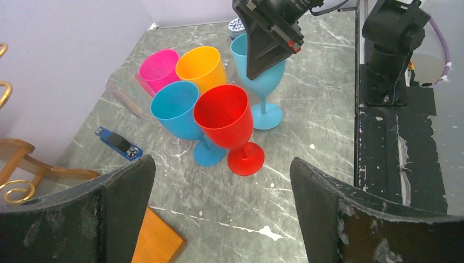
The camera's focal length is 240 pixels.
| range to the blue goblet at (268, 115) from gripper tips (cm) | 35 |
